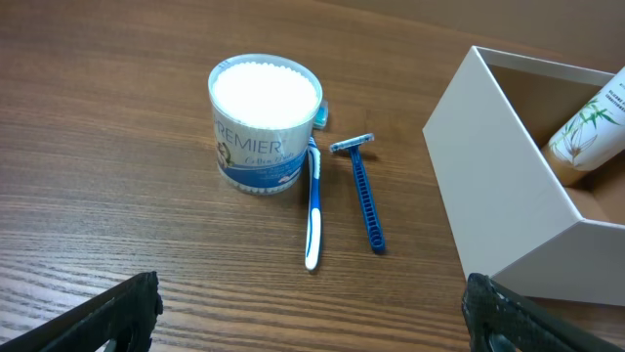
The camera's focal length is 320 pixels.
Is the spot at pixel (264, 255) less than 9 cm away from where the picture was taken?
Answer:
nope
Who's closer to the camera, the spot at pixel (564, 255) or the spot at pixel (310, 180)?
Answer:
the spot at pixel (564, 255)
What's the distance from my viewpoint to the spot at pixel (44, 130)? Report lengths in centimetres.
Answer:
26.2 cm
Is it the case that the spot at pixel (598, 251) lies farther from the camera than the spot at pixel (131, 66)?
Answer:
nope
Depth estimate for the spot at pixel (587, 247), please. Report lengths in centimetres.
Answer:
18.1 cm
